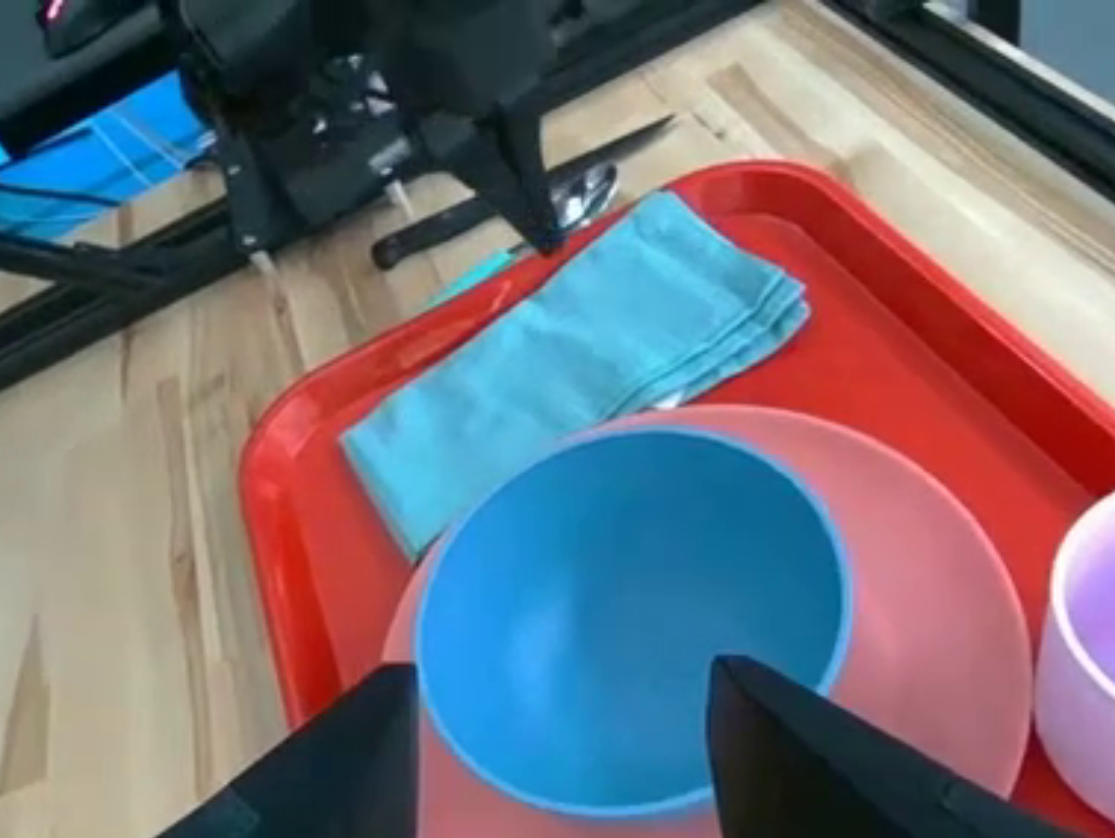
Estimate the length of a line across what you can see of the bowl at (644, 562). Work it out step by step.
Actual size: about 14.9 cm
Opposite edges: (470, 766), (786, 473)
Size in the image = sqrt((786 - 470)^2 + (766 - 473)^2) = 431 px
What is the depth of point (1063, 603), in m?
0.260
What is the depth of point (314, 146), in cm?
65.2
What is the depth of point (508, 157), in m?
0.439
